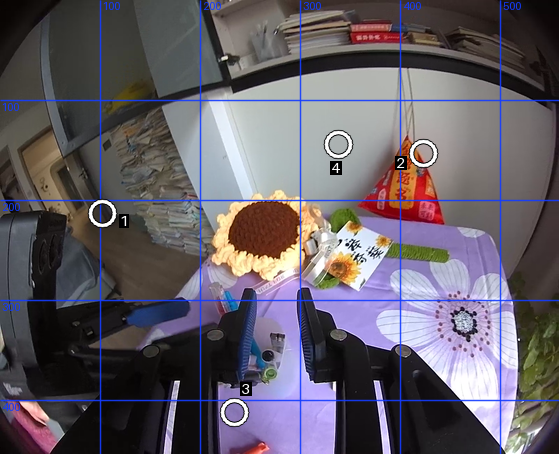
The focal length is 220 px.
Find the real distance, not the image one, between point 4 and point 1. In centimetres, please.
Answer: Roughly 340.8cm in a straight line.
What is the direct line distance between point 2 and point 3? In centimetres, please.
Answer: Around 66.3cm.
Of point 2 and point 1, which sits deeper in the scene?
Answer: It would be point 1.
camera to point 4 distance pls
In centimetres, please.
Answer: It's 53.6cm away.
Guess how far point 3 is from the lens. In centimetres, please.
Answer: Its depth is about 19.6cm.
